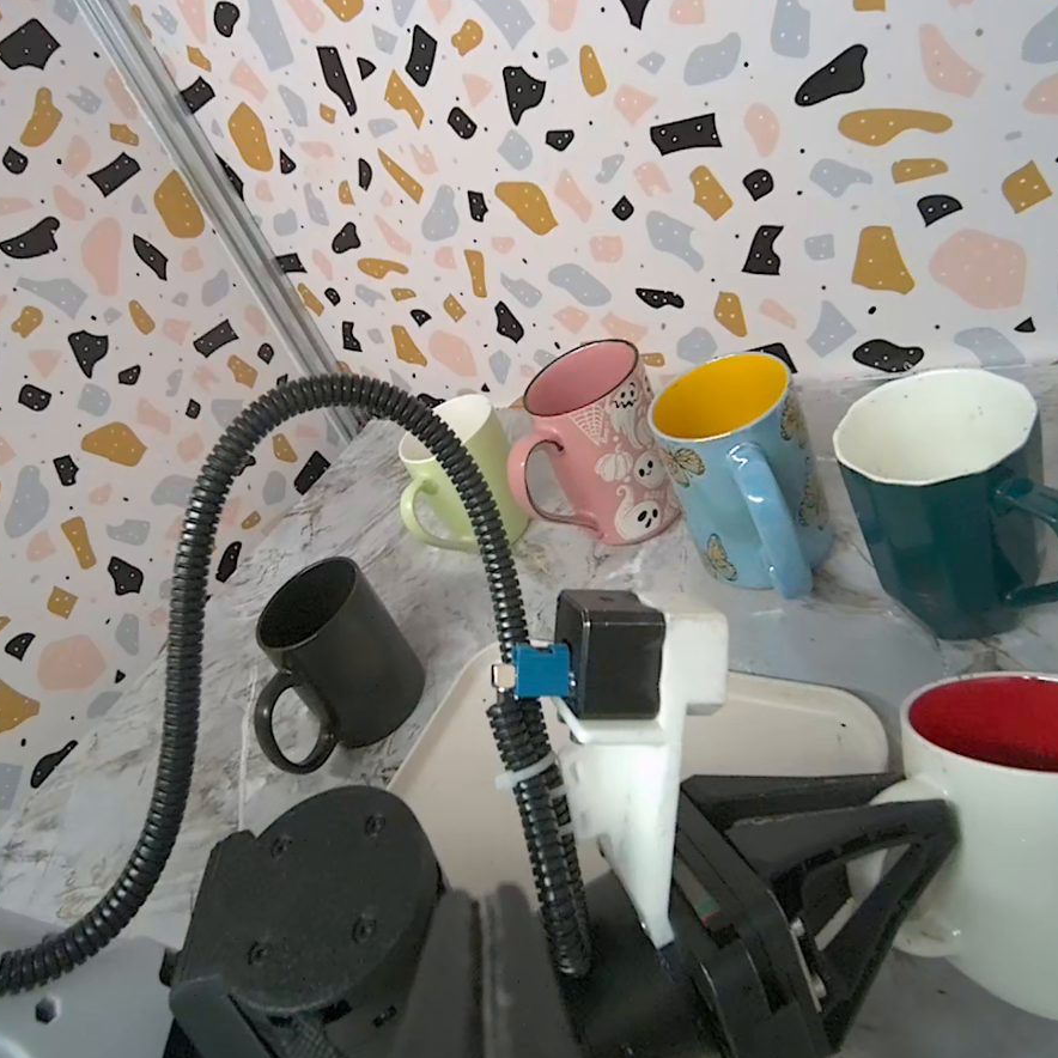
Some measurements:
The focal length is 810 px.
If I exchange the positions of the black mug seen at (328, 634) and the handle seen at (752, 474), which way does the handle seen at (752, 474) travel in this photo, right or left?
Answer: Left.
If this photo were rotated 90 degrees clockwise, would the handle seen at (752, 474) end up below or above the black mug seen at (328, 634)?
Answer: Below.
